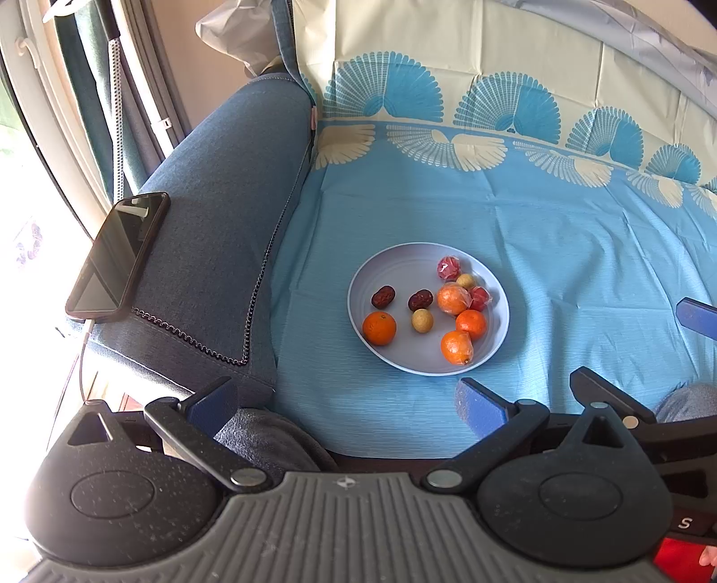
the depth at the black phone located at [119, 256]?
26.5 cm.
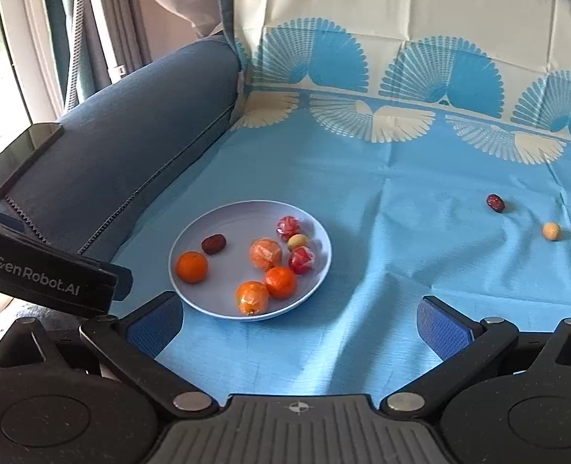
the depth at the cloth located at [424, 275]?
40.6 cm.
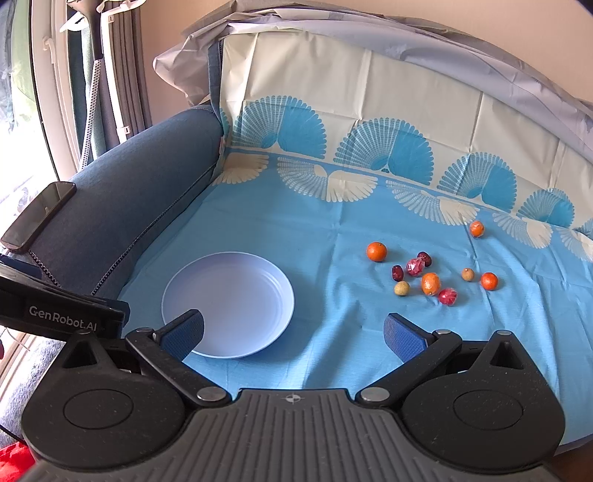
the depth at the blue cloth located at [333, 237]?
55.0 cm.
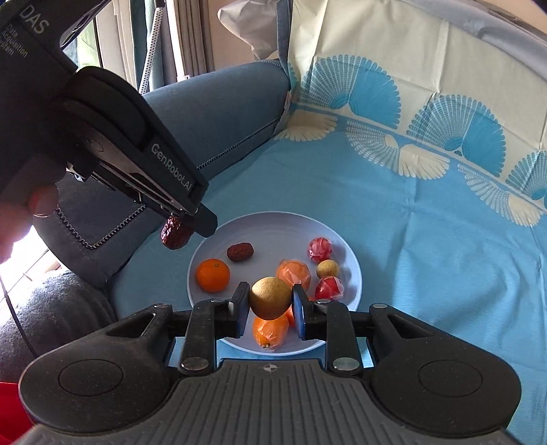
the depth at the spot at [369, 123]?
56.6 cm.
